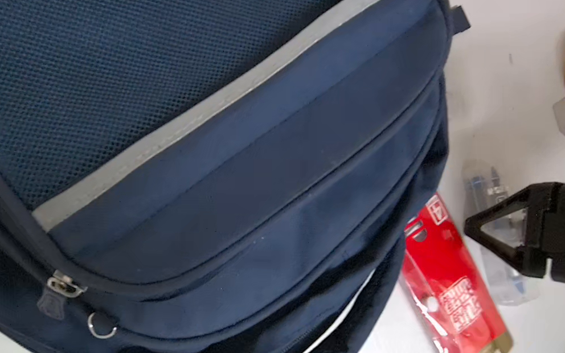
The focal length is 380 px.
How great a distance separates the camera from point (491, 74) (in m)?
0.444

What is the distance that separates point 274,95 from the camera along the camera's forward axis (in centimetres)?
17.8

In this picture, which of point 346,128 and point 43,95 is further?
point 346,128

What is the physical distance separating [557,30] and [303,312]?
1.594ft

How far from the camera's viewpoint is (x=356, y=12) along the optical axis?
0.674ft

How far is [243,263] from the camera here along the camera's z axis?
17.8 centimetres

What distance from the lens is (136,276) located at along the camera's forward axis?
0.141 meters

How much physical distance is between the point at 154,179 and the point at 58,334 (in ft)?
0.323

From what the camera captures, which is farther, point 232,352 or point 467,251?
point 467,251

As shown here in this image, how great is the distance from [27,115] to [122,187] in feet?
0.160

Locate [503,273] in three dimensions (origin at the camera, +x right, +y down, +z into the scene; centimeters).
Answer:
(20.5, 8.9, 38.3)

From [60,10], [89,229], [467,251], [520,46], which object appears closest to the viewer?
[89,229]

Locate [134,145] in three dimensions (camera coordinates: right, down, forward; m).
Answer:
(-0.062, -0.012, 0.155)

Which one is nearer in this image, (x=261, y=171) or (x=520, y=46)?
(x=261, y=171)

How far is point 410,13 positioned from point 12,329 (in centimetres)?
25.5

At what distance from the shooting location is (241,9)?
0.194 m

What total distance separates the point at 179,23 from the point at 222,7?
0.023 m

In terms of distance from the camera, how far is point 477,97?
1.401 feet

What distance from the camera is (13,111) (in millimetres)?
147

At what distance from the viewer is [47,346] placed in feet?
0.562

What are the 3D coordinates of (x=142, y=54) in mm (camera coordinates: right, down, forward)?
(-64, -51, 174)

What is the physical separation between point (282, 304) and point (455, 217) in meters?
0.249

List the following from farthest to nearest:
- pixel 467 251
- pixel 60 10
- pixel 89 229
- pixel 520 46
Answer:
pixel 520 46 > pixel 467 251 > pixel 60 10 > pixel 89 229
